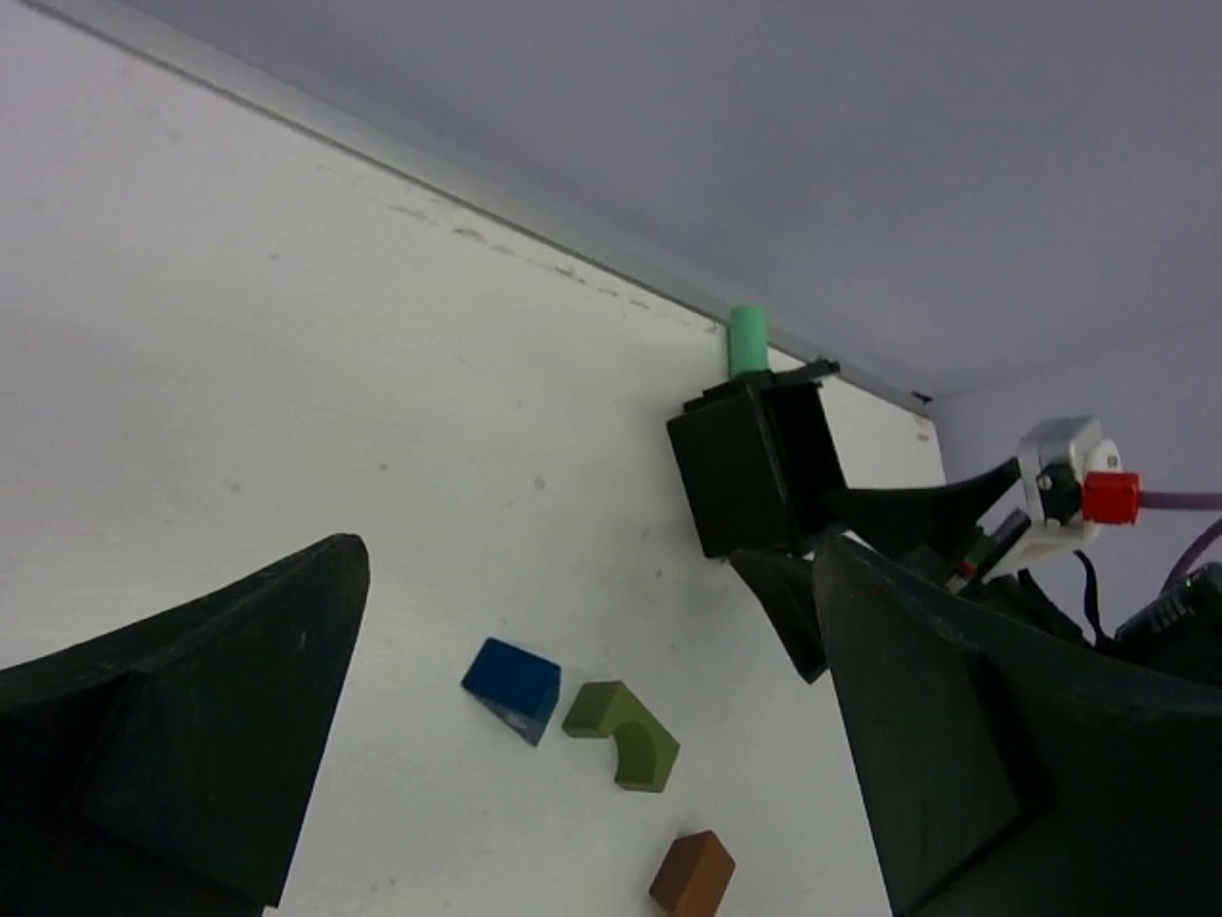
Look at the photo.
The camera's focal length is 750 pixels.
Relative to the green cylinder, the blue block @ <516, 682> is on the left in the image.
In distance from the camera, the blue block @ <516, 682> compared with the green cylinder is closer.
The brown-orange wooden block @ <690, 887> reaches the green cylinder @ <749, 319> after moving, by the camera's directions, 6.4 centimetres to the right, 34.8 centimetres up and 19.1 centimetres forward.
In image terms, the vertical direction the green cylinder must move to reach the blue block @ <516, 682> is down.
